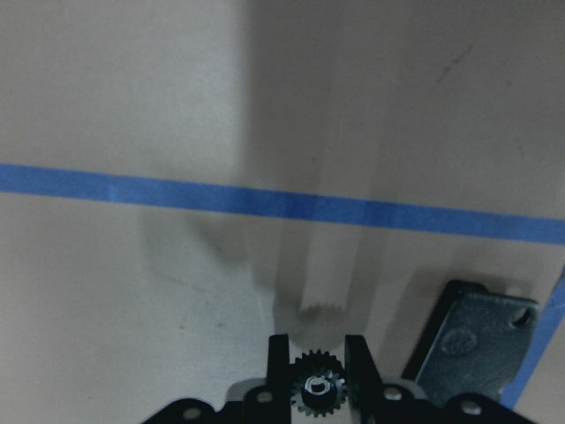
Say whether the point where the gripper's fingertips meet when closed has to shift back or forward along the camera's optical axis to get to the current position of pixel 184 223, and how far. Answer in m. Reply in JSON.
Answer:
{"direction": "back", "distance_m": 0.020}

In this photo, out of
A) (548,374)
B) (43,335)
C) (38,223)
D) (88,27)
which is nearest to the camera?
(88,27)

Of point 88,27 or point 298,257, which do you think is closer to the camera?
point 88,27

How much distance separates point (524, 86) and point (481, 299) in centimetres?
7.4

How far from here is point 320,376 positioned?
0.502ft

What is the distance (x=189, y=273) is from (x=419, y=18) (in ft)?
0.37

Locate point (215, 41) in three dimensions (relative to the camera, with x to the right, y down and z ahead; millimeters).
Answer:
(-20, -49, 116)

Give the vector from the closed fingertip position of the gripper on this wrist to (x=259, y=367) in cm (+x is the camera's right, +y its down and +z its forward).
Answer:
(-2.3, 0.7, 1.1)

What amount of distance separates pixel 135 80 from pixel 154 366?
0.11 meters

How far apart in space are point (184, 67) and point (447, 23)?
0.251ft

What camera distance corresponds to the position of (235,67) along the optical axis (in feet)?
0.39

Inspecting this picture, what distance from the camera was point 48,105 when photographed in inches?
4.79

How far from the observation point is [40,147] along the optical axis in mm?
127

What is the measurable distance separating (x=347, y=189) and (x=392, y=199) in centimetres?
1.6

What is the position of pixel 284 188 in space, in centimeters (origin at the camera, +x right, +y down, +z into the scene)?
(0.0, -0.8, 13.7)

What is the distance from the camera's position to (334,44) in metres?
0.12

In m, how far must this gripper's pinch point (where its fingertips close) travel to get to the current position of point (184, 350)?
0.05

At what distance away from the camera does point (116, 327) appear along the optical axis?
15.9 cm

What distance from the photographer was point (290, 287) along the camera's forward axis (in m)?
0.15

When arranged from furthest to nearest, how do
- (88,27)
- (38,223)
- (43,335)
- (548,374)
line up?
(548,374), (43,335), (38,223), (88,27)

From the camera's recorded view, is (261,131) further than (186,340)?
No

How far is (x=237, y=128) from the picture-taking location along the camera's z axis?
5.01 inches

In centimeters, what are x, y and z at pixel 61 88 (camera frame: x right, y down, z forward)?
(-6.6, -3.7, 12.0)

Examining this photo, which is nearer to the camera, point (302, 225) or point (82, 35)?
point (82, 35)

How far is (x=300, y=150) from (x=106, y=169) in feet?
0.20

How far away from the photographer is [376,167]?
0.14 metres

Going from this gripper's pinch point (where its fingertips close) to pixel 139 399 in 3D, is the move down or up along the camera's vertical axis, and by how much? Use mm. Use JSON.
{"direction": "down", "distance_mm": 23}
